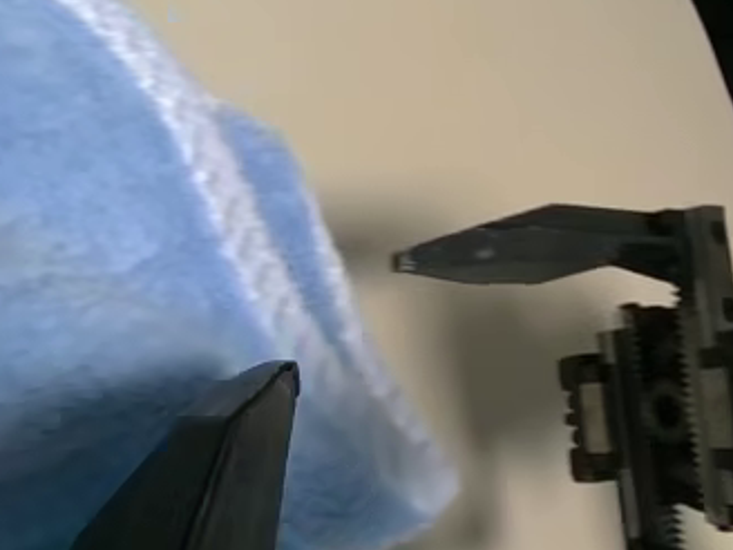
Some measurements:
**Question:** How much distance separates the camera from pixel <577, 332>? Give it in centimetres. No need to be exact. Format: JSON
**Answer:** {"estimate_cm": 33}

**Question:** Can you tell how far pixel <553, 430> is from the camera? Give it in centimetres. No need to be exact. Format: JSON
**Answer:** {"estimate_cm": 30}

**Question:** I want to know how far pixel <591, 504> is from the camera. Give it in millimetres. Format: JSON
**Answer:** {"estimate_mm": 300}

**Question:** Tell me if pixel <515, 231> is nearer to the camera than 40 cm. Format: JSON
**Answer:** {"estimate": true}

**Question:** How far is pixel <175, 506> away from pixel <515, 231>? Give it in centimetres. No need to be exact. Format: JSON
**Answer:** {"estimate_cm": 12}

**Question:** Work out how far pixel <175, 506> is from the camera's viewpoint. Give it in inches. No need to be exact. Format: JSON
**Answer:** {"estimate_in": 3}

